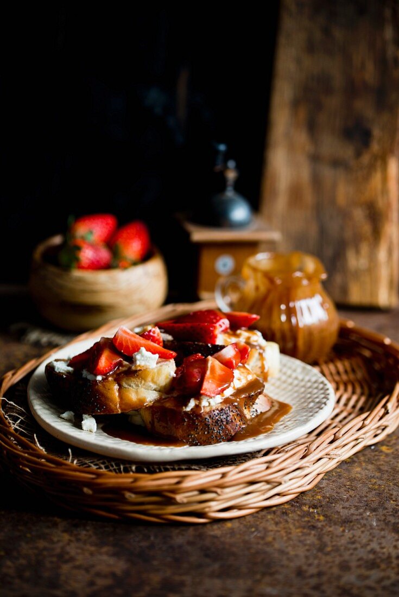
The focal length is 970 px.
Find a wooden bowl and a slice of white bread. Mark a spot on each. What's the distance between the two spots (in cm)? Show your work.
Wooden bowl: pixel (94, 290), depth ≈ 91.0 cm
Slice of white bread: pixel (108, 387), depth ≈ 68.7 cm
Gap across the image ≈ 7.8 cm
Depth gap = 91.0 - 68.7 = 22.3 cm
Total distance = √(gap across the image² + depth gap²) = √(7.8² + 22.3²) = 23.6 cm
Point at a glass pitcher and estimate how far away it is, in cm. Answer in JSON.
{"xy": [285, 303], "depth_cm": 83.8}
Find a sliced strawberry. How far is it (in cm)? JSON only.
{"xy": [194, 330], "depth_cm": 74.5}
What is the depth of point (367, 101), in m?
1.031
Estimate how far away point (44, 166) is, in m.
1.036
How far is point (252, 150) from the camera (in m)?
1.079
